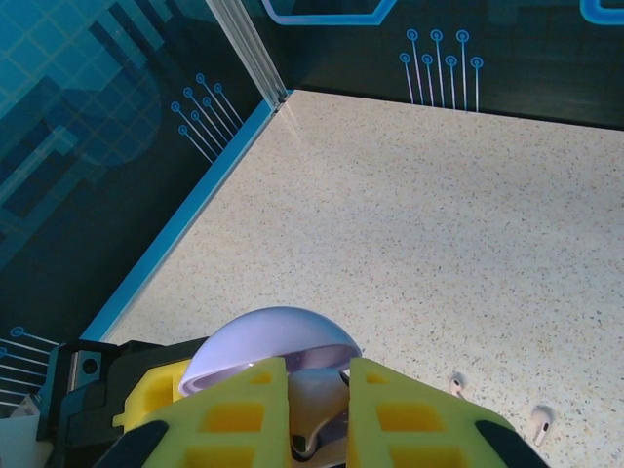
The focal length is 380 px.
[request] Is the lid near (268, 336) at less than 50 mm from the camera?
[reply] no
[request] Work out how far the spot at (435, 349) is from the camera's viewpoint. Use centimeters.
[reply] roughly 43.9 cm
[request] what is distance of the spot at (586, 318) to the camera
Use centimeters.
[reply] roughly 40.0 cm
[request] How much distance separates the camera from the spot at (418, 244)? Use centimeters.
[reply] roughly 51.4 cm
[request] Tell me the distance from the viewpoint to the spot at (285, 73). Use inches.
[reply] roughly 30.9 in
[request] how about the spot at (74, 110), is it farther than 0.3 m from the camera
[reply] yes
